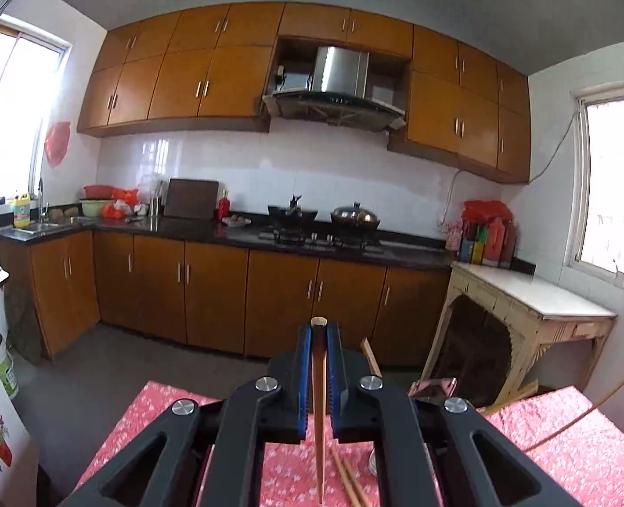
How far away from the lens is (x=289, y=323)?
1.501m

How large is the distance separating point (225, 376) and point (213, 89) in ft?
5.656

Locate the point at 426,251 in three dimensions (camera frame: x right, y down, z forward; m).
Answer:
(0.809, -0.015, 1.798)

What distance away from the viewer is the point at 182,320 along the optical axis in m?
1.489

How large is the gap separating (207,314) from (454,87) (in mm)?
2174

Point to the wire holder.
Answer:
(431, 388)

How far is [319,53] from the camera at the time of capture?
1425 mm

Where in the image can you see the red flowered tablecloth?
(584, 443)

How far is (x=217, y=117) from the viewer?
4.816ft

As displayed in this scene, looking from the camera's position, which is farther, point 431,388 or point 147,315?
point 147,315

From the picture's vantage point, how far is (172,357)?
1.404 meters

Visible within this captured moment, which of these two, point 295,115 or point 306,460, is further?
point 295,115

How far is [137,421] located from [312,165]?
1.818 metres

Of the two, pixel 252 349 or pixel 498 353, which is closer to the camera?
pixel 498 353

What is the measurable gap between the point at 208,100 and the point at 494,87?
6.607 ft

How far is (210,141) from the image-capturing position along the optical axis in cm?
182.2

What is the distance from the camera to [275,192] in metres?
1.900

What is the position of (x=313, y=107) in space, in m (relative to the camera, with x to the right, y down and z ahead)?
(0.003, -0.890, 1.484)

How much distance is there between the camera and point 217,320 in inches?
58.69
